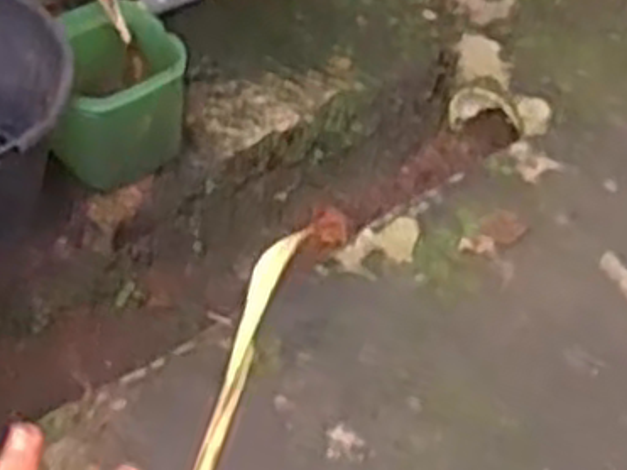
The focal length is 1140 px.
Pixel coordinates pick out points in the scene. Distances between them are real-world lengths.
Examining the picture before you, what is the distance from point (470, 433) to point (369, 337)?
0.152 metres

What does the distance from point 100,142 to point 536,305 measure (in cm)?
51.5

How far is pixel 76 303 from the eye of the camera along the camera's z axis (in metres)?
1.329

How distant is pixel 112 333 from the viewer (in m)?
1.355

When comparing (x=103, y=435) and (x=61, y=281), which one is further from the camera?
(x=61, y=281)

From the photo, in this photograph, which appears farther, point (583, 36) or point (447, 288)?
point (583, 36)

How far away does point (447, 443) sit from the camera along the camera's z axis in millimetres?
1108

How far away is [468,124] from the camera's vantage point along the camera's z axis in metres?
1.625

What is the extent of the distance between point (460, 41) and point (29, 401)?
754 millimetres

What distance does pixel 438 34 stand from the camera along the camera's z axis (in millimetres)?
1588

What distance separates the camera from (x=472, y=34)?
1.584m

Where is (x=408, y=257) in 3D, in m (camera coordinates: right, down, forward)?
(0.106, 0.026, 1.280)

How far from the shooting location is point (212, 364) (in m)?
1.144

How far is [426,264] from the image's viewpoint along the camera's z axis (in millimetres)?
1269

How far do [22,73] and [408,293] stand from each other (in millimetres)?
549

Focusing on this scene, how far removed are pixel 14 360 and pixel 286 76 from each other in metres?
0.515

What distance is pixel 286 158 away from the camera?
1464 mm

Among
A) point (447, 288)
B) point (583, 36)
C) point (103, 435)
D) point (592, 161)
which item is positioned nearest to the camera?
point (103, 435)

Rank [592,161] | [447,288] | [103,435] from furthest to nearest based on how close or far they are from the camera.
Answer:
[592,161]
[447,288]
[103,435]

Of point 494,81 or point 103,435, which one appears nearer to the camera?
point 103,435

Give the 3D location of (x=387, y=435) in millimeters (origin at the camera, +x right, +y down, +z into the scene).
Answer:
(72, 195, 1112)

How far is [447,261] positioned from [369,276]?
3.56 inches

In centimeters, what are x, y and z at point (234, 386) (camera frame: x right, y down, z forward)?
(-3.4, 6.5, 48.7)
